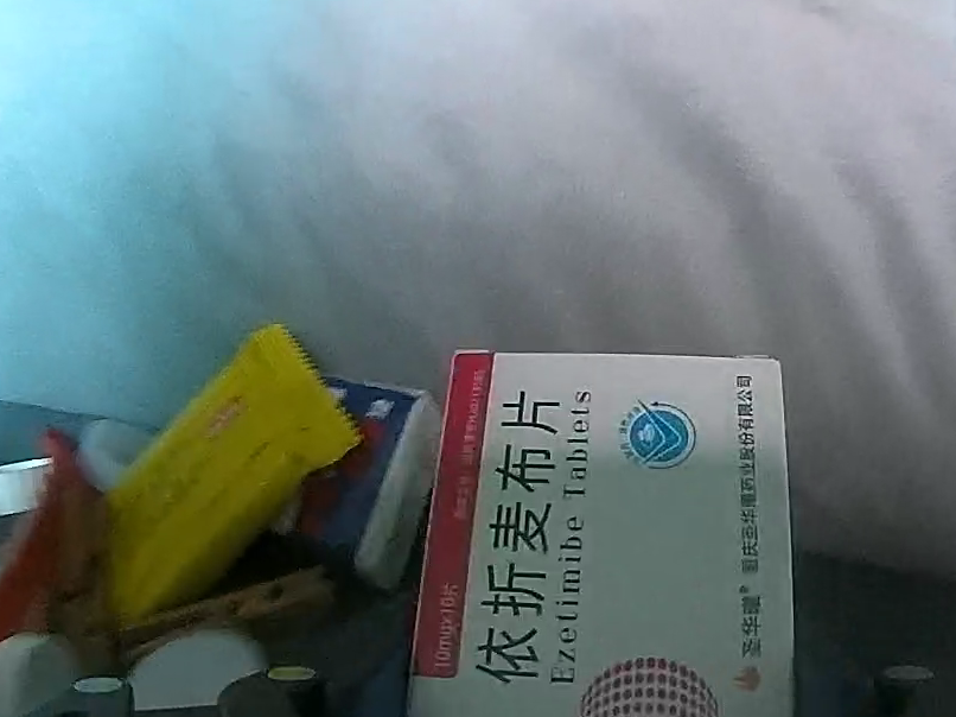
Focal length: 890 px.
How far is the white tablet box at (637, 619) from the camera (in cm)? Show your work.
True span ≈ 4.7 cm
Opposite edges: (418, 606), (792, 629)
Apparent span = √((792 - 418)² + (629 - 606)²) = 375 px
Distance = focal length × true span / apparent span = 890 × 4.7 / 375 = 11.2 cm
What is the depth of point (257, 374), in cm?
22.8
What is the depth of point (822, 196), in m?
0.202
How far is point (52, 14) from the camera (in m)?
0.245
